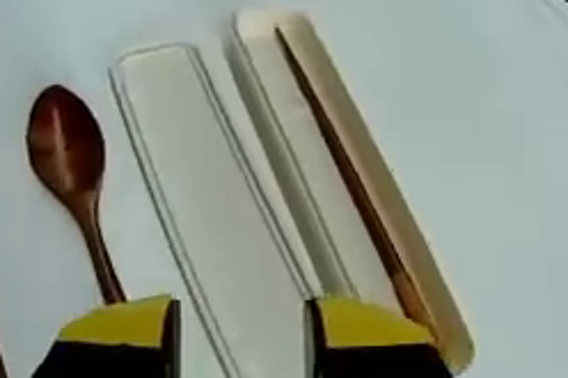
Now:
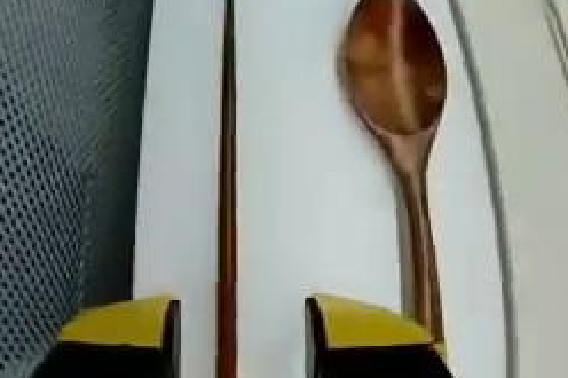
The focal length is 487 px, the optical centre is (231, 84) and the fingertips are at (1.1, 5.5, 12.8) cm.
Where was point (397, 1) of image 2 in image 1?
[57, 99]
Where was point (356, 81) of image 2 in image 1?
[39, 161]
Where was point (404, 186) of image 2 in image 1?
[83, 230]
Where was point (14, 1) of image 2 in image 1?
out of view
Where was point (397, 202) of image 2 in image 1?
[81, 242]
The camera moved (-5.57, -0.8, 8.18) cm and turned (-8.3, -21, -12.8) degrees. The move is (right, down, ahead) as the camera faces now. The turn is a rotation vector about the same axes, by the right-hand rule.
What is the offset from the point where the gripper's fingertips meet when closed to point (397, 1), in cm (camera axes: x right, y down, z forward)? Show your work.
Same point in image 1: (57, 99)
Lens distortion: too large to triangulate
Depth by eye ≈ 17.5 cm
Right of the camera ≈ 6.3 cm
Down from the camera ≈ -3.2 cm
Offset = (right, down, depth) - fingertips = (6.3, -3.2, 17.5) - (1.1, 5.5, 12.8) = (5.2, -8.7, 4.7) cm
Between the fingers? no
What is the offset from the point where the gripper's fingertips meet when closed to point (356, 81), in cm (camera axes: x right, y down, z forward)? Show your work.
Same point in image 1: (39, 161)
Lens distortion: too large to triangulate
Depth by eye ≈ 17.1 cm
Right of the camera = (x - centre x) · depth / focal length = (356 - 231) · 17.1 / 487 = 4.4 cm
Down from the camera = (y - centre y) · depth / focal length = (81 - 84) · 17.1 / 487 = -0.1 cm
Offset = (right, down, depth) - fingertips = (4.4, -0.1, 17.1) - (1.1, 5.5, 12.8) = (3.3, -5.6, 4.3) cm
Between the fingers? no
